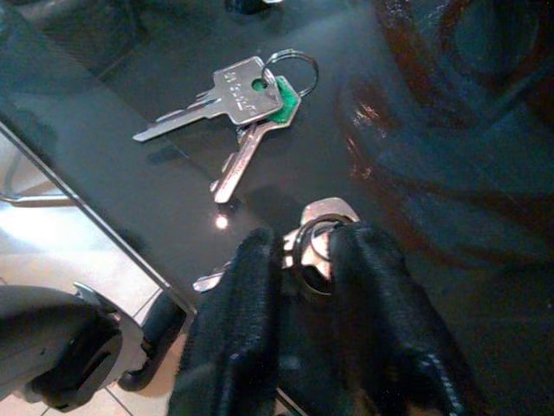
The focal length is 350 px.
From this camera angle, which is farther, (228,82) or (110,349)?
(110,349)

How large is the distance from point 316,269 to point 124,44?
0.380ft

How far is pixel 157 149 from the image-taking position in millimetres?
123

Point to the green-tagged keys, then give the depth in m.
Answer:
(247,100), 0.117 m

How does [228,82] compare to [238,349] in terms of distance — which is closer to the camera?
[238,349]

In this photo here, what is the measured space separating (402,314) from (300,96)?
0.088 meters

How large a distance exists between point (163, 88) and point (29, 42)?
6.0cm

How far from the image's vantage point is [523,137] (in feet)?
0.397

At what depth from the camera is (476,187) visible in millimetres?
115

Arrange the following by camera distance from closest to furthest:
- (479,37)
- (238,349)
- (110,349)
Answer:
(238,349)
(479,37)
(110,349)

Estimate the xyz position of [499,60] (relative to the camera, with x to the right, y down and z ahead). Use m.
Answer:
(0.084, -0.055, 0.131)

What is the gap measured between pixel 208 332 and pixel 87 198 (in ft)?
0.260

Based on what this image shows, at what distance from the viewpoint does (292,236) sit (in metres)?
0.111

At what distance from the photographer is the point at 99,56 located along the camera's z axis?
0.447 feet

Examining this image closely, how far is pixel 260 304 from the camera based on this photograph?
2.66 inches

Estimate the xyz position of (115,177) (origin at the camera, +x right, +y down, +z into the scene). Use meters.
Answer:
(-0.055, -0.009, 0.120)

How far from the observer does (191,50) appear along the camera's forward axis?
13.7cm

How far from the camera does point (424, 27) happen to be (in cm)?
13.8
